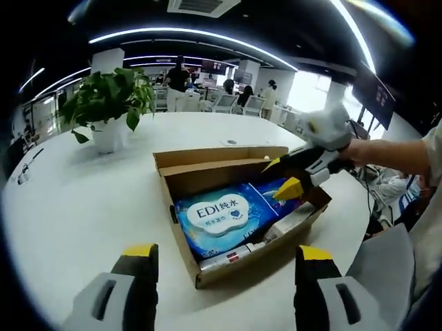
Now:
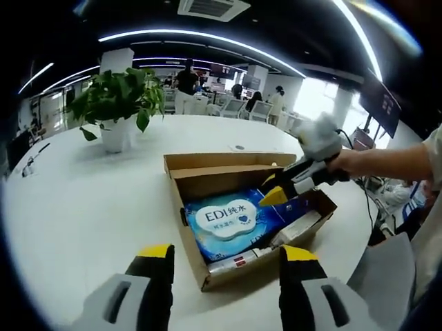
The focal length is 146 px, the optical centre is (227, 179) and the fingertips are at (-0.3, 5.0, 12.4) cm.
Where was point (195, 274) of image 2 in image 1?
[189, 271]
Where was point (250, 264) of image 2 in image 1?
[243, 259]
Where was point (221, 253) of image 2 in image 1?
[214, 249]
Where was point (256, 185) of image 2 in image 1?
[248, 179]
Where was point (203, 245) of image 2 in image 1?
[195, 242]
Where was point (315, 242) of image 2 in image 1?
[311, 235]
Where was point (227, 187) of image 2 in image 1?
[218, 182]
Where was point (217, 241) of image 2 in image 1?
[209, 238]
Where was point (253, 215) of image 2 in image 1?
[246, 210]
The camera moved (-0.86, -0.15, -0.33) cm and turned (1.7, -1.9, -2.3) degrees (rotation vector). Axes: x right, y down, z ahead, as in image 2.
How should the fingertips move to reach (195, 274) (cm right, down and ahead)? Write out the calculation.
Same point in image 1: (189, 271)
Lens distortion: too large to triangulate
Estimated depth ≈ 17.4 cm
Right of the camera ≈ -4.6 cm
Down from the camera ≈ 13.7 cm
Offset = (right, down, depth) - fingertips = (-4.6, 13.7, 17.4) - (-0.3, 5.0, 12.4) = (-4.3, 8.7, 5.0) cm
Between the fingers? no
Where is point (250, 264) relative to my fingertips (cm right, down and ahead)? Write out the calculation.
Same point in image 1: (243, 259)
Lens distortion: too large to triangulate
Estimated depth ≈ 14.5 cm
Right of the camera ≈ 2.6 cm
Down from the camera ≈ 9.8 cm
Offset = (right, down, depth) - fingertips = (2.6, 9.8, 14.5) - (-0.3, 5.0, 12.4) = (2.9, 4.8, 2.1) cm
Between the fingers? no
